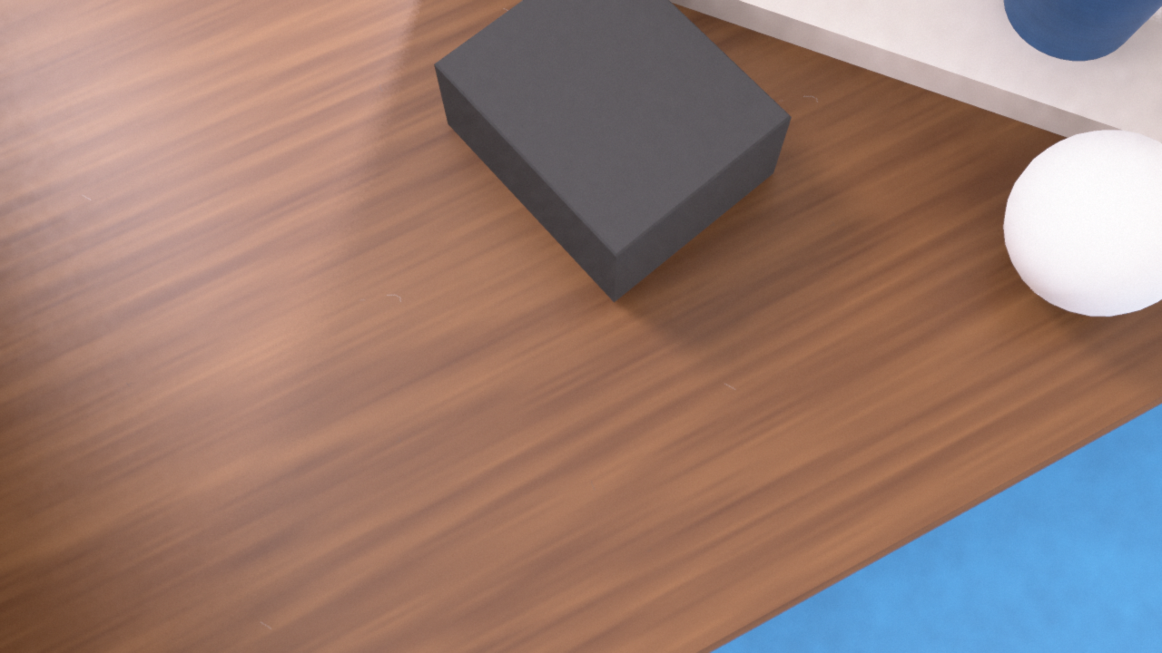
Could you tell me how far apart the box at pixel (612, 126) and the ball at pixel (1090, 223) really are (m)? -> About 0.167m.
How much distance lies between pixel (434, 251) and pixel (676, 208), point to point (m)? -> About 0.102m.
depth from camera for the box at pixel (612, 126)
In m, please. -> About 0.420m.
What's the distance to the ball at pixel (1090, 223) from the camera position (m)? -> About 0.390m.
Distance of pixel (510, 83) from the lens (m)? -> About 0.426m.
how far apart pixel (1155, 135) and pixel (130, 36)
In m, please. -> About 0.415m.
